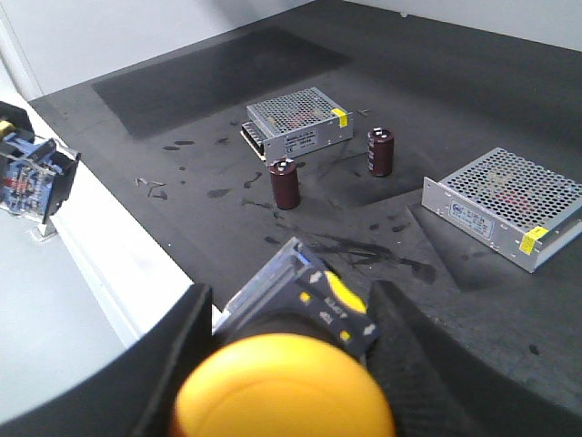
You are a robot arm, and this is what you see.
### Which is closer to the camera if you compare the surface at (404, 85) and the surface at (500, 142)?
the surface at (500, 142)

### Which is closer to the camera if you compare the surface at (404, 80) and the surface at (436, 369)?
the surface at (436, 369)

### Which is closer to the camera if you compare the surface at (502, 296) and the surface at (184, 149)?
the surface at (502, 296)

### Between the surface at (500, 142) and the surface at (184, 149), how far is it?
421 mm

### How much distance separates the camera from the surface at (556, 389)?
328 mm

